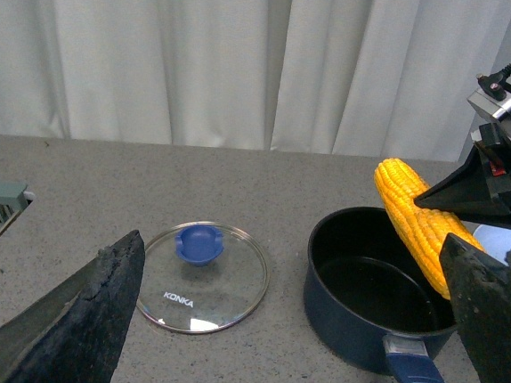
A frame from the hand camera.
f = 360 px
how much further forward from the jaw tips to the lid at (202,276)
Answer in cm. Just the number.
24.4

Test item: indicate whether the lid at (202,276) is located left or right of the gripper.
left

